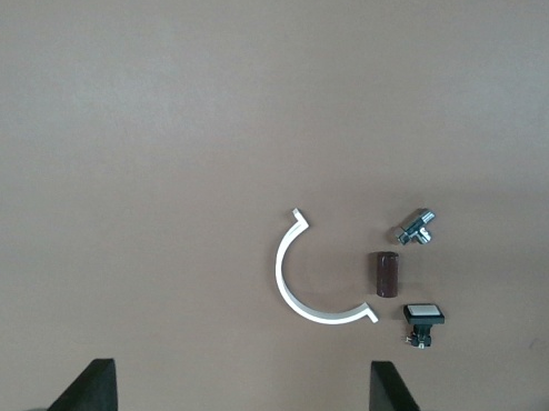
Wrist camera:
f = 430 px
Looking at this photo, what's the depth of the point at (x=421, y=41), in cm? Answer in JSON. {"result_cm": 57.7}
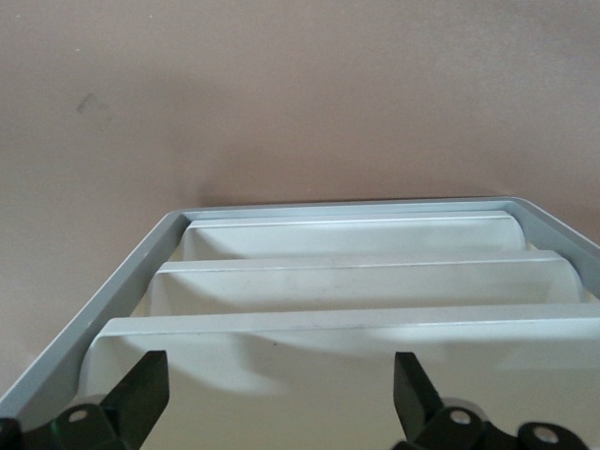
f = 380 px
Looking at this photo, what's the depth of the point at (x=29, y=320), in cm? Answer in JSON. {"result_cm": 38.7}
